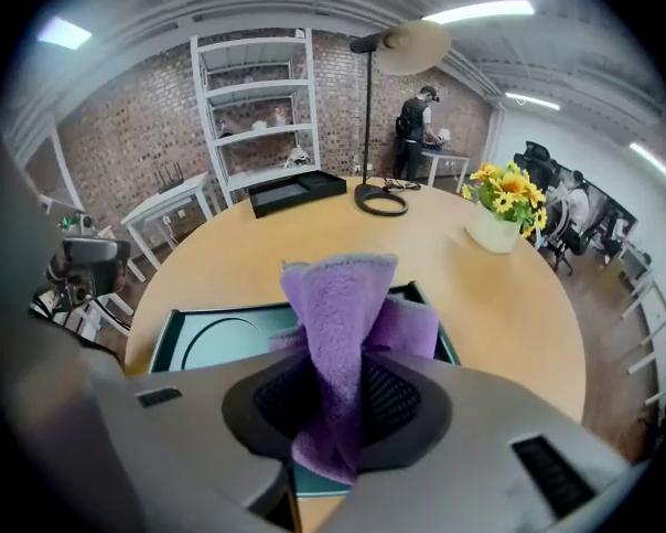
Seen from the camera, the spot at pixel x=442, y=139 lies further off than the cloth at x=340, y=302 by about 1.899m.
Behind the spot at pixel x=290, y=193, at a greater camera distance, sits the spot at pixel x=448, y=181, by 2.439m.
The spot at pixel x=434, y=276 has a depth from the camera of 0.247m.
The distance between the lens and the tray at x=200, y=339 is 0.120m.
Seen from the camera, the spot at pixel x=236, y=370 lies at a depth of 0.062m.
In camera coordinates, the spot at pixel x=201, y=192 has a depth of 1.096m.
